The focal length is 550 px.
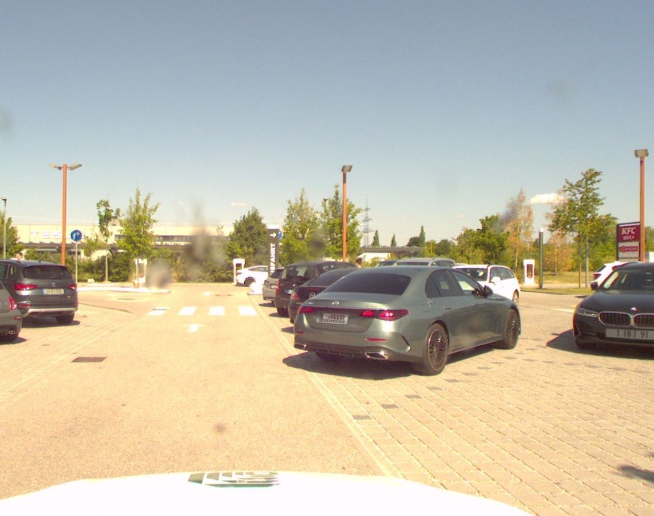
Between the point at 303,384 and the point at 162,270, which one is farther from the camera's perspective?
the point at 162,270

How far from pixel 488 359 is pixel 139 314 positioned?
442 inches

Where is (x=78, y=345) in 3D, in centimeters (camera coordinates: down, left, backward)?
(168, 480, -991)

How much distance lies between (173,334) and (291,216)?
1682cm

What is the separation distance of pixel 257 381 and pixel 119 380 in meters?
1.83

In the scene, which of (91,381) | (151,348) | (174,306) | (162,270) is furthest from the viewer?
(162,270)

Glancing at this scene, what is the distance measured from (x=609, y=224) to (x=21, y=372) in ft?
96.8

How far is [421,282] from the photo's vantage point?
815 cm

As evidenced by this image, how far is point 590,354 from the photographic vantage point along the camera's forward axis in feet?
32.4

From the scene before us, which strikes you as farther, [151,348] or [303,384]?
[151,348]

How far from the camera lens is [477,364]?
342 inches

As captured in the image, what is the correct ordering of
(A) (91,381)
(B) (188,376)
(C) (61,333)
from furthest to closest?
1. (C) (61,333)
2. (B) (188,376)
3. (A) (91,381)

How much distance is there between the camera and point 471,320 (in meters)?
8.91

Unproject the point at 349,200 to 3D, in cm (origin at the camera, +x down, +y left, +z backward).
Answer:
(-289, -85, -2849)

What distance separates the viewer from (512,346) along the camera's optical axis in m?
10.3

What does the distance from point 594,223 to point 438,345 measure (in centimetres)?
2529

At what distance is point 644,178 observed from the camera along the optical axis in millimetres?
25578

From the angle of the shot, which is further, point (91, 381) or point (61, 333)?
point (61, 333)

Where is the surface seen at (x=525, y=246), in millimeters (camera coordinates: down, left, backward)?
(-1121, -18893, -59539)

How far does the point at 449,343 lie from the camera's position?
8.34m

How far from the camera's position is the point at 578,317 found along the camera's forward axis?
10.1 m

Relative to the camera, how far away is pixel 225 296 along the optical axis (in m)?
23.4

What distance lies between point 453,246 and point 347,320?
61445 mm
